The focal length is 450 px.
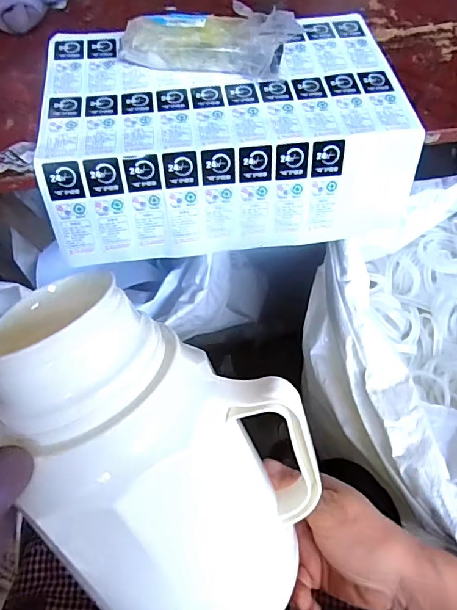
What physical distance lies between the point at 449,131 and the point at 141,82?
26.2 cm

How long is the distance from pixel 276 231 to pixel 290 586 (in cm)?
27.1

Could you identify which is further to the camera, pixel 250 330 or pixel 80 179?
pixel 250 330

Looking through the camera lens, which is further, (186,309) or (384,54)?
(186,309)

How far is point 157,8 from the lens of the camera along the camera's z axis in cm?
44.4

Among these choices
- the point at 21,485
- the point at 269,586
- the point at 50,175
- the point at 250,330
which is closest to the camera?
the point at 21,485

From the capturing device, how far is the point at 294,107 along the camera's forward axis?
1.234 feet

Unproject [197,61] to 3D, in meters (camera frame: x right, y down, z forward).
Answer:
(-0.026, -0.207, 0.384)

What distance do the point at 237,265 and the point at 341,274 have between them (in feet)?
1.32

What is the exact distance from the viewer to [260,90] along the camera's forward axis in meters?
0.39

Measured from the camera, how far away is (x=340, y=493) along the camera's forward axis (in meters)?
0.31

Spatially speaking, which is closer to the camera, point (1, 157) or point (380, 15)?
point (1, 157)

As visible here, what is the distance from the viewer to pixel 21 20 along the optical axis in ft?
1.31

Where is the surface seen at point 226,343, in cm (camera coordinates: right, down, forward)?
(-0.3, 6.9, 82.0)

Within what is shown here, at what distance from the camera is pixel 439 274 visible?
54.5 cm

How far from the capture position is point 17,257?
2.086 ft

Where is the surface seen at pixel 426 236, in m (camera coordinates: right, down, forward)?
(0.244, -0.085, 0.557)

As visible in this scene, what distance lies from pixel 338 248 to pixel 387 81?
174 millimetres

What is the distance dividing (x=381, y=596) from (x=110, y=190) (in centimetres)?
34.6

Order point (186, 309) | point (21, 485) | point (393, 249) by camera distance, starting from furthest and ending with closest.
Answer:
1. point (186, 309)
2. point (393, 249)
3. point (21, 485)

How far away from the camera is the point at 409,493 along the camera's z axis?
41.6 cm

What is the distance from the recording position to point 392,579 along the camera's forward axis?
0.951ft

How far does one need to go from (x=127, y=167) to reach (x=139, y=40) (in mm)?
123
